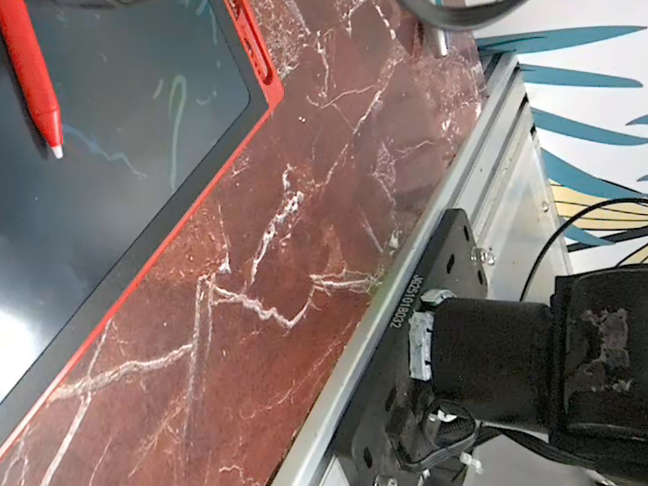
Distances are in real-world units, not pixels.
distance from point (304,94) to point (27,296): 18.5 centimeters.
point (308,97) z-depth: 31.0 centimeters.
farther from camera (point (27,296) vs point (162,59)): Point (162,59).
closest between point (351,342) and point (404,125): Point (351,342).
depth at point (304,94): 30.8 centimeters.
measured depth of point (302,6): 30.6 centimeters.
